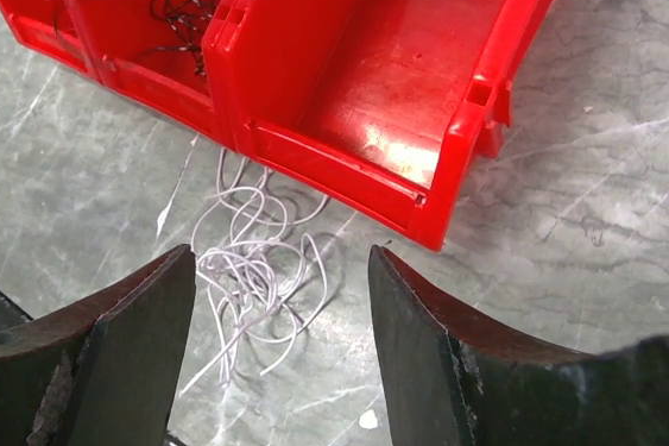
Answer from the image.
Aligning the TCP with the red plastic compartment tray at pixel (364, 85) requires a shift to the right.
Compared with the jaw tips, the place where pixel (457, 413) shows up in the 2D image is lower.
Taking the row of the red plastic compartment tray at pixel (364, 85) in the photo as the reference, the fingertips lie below it.
